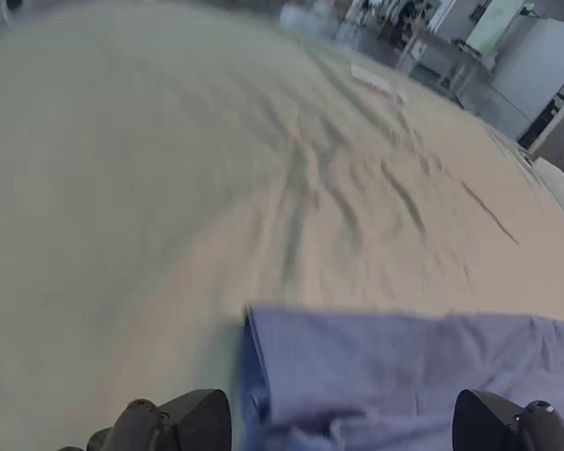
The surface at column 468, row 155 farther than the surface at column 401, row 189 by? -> 21.3cm more distance.
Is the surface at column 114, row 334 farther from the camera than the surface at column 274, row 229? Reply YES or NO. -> NO.
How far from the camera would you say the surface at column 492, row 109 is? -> About 278.2cm from the camera.
